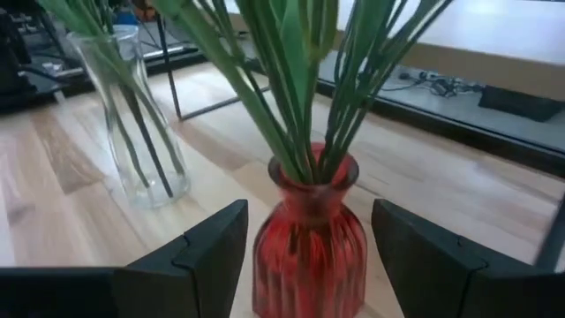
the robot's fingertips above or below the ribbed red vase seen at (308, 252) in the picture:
Above.
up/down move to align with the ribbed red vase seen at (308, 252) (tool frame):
3 cm down.
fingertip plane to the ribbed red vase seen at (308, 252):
1 cm.
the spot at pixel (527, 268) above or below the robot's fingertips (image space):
Below.
